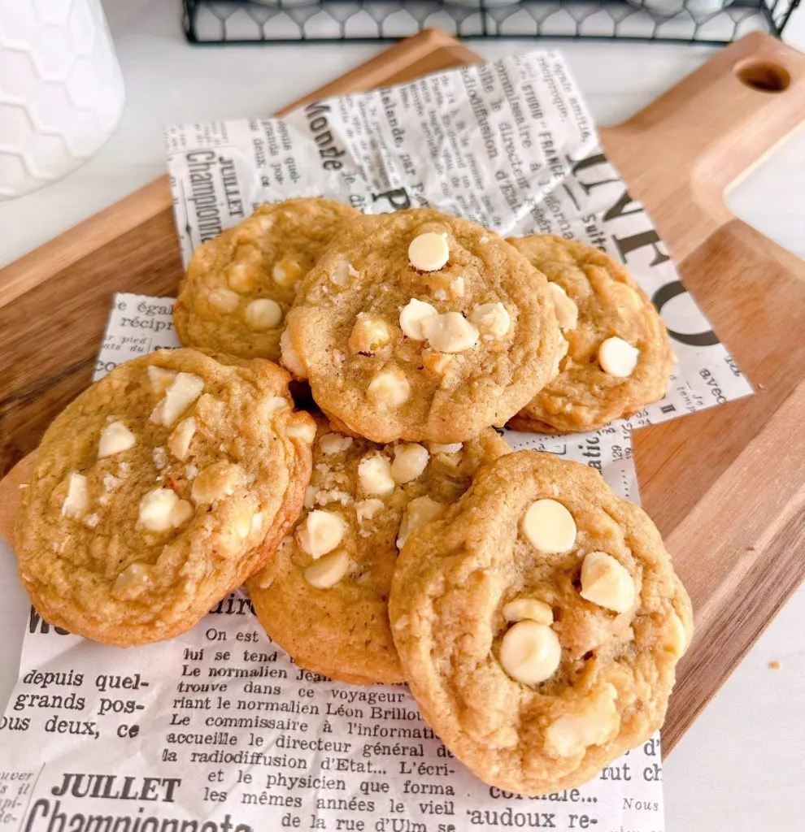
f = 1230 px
| the cookie at [538, 623] measured width | 75 mm. |
| the cookie at [538, 623] camera range | 267 mm. |
| the hanging hole in cutting board measured length | 19 mm. |
